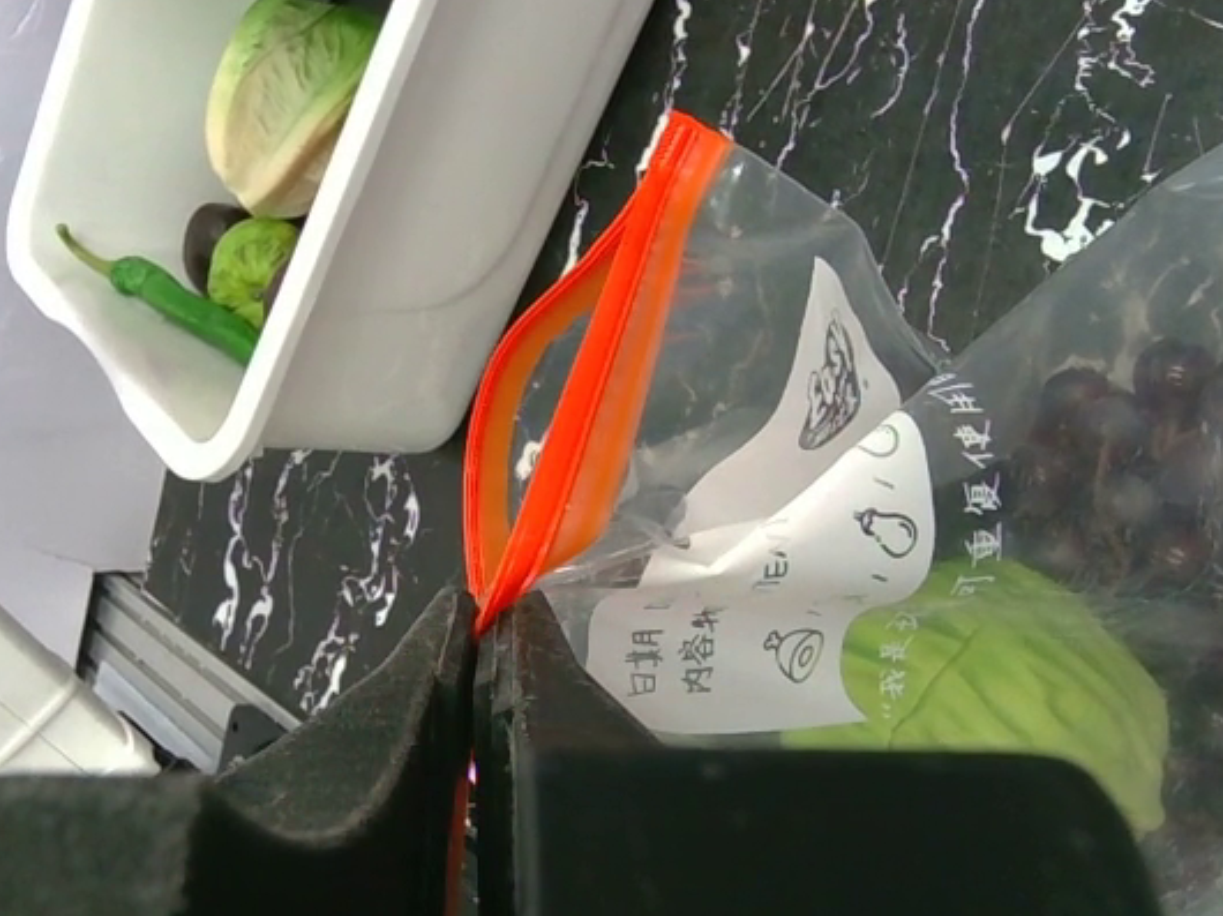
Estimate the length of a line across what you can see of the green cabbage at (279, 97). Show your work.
Actual span ≈ 11.2 cm
Endpoints: (237, 202), (317, 3)
Span in pixels = √((317 - 237)² + (202 - 3)²) = 214 px
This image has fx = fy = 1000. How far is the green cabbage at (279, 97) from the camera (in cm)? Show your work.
Depth = focal length · actual span / span in pixels = 1000 · 11.2 / 214 = 52.3 cm
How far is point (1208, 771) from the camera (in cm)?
27.9
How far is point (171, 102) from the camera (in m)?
0.60
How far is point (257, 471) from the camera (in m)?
0.66
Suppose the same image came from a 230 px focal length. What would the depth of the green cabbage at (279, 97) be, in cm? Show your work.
Depth = focal length · actual span / span in pixels = 230 · 11.2 / 214 = 12.0 cm
